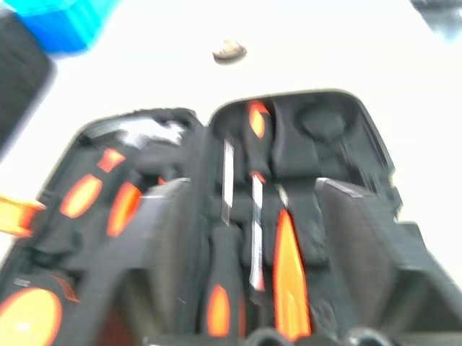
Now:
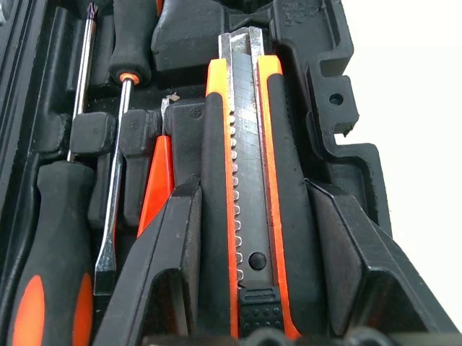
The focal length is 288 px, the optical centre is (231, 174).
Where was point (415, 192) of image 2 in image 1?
[443, 256]
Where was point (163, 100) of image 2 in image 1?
[282, 193]
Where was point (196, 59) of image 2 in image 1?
[300, 171]
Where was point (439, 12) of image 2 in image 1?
[443, 149]
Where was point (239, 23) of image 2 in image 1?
[325, 153]
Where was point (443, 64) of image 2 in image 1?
[450, 179]
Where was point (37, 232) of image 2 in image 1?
[214, 264]
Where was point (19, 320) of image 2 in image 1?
[210, 313]
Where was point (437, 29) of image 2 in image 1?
[443, 158]
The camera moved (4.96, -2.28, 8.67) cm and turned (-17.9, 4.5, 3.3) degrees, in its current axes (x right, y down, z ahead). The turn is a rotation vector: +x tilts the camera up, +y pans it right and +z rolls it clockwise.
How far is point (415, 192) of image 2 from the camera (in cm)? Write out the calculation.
Same point in image 1: (443, 256)
Lens distortion: small
With the camera's turn undone = (443, 256) rotated by (17.9, -4.5, -3.3) degrees = (406, 152)
Disparity in y = 152 − 192 = -40 px
Pixels from centre = 152 − 174 = -22 px
Depth = (focal length × move down − pixels from centre × move ahead) / disparity = (288 × (-2.28) − (-22) × 8.67) / (-40) = (-656.64 − (-190.74)) / (-40) = -465.9 / (-40) = 11.6 cm
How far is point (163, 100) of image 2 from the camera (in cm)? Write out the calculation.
Same point in image 1: (282, 193)
Lens distortion: small
With the camera's turn undone = (282, 193) rotated by (17.9, -4.5, -3.3) degrees = (258, 99)
Disparity in x = 258 − 163 = 95 px
Pixels from centre = 258 − 231 = 27 px
Depth = (focal length × move right − pixels from centre × move ahead) / disparity = (288 × 4.96 − 27 × 8.67) / 95 = (1428.48 − 234.09) / 95 = 1194.39 / 95 = 12.6 cm
